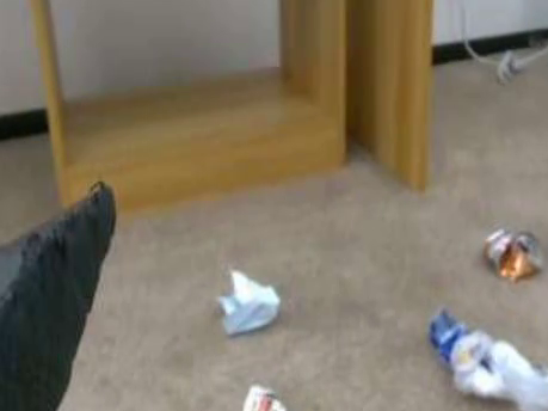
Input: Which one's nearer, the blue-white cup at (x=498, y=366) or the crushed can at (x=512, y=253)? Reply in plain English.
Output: The nearer to the camera, of the blue-white cup at (x=498, y=366) and the crushed can at (x=512, y=253), is the blue-white cup.
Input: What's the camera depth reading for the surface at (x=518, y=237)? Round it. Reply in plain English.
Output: The surface at (x=518, y=237) sits 89 cm from the camera.
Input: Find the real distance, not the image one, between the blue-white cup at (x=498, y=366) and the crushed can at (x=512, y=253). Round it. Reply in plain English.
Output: From the blue-white cup at (x=498, y=366) to the crushed can at (x=512, y=253) it is 26 cm.
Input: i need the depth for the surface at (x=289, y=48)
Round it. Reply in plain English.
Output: The range from the camera to the surface at (x=289, y=48) is 142 cm.
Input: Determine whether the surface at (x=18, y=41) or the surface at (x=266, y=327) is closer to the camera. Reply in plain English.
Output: Between the surface at (x=18, y=41) and the surface at (x=266, y=327), the one more in the foreground is the surface at (x=266, y=327).
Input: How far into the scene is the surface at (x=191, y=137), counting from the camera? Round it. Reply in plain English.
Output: The camera sees the surface at (x=191, y=137) at a depth of 117 cm.
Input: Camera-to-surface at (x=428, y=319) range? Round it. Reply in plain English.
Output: The surface at (x=428, y=319) has a depth from the camera of 82 cm.
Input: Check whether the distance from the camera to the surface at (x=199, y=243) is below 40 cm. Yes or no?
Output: No
